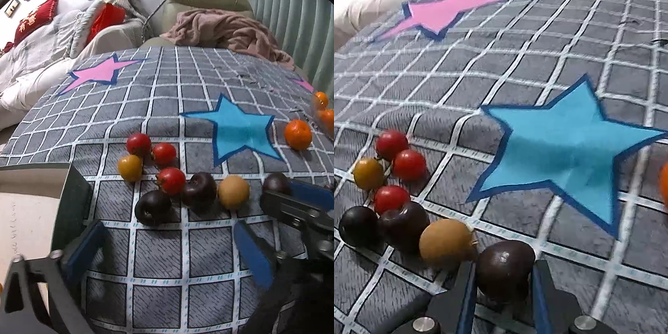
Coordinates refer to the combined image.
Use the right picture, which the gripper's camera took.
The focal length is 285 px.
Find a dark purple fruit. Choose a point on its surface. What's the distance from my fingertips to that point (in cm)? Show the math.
Where the fingertips would meet: at (504, 277), depth: about 12.9 cm
Dark purple fruit: at (505, 270), depth: about 11.6 cm
Forward = object depth - fingertip depth = 11.6 - 12.9 = -1.3 cm
Right of the fingertips: about 0.0 cm
Down from the fingertips: about -0.7 cm
Total distance = sqrt(forward^2 + right^2 + down^2) = sqrt((-1.3)^2 + 0.0^2 + (-0.7)^2) = 1.5 cm
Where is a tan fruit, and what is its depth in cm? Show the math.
Pixel: (447, 243)
Edges: (418, 244), (476, 244)
Apparent size = 476 - 418 = 58 px
Physical size: about 2.9 cm
Depth = focal length * physical size / apparent size = 285 * 2.9 / 58 = 14.2 cm
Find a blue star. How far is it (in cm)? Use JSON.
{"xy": [565, 156], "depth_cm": 16.1}
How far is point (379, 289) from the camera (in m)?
0.146
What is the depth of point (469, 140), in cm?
18.3
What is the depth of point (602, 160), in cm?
15.4
